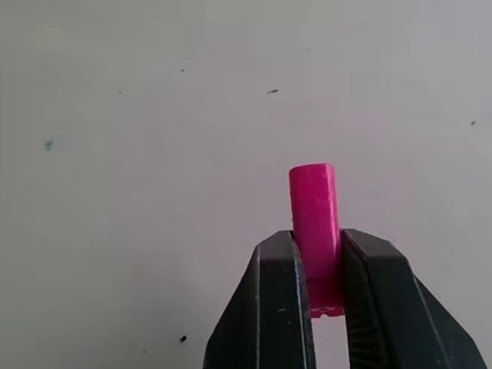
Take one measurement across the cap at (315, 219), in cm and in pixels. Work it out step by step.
Physical size ≈ 3.1 cm
Edge pixels: (311, 165), (323, 313)
Apparent size = √((323 - 311)² + (313 - 165)²) = 148 px
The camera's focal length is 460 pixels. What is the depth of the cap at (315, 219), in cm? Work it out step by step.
Distance = focal length × physical size / apparent size = 460 × 3.1 / 148 = 9.6 cm
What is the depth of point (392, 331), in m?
0.064
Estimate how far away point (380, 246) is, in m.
0.083
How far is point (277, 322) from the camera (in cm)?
6.5
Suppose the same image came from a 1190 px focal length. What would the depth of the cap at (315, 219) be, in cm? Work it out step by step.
Distance = focal length × physical size / apparent size = 1190 × 3.1 / 148 = 24.9 cm
